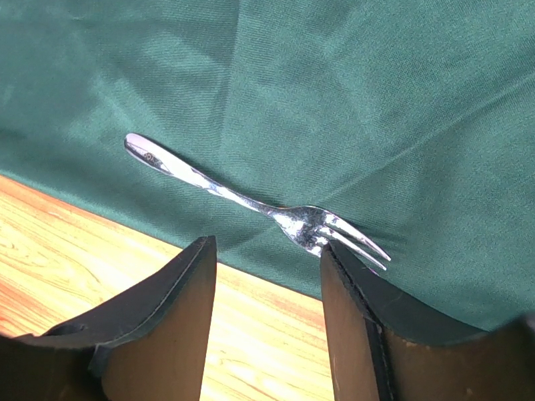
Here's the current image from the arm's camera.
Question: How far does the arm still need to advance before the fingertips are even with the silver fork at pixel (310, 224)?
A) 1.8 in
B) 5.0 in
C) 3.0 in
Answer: A

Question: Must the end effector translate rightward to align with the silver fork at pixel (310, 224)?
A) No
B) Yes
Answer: B

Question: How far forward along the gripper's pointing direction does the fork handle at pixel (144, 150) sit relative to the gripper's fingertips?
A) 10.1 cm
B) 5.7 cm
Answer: A

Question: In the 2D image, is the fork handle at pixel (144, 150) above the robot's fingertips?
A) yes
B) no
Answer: A

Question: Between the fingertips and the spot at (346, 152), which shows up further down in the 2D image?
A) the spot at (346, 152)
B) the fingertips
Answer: B

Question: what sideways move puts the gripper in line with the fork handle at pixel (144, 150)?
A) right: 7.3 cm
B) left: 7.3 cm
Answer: B

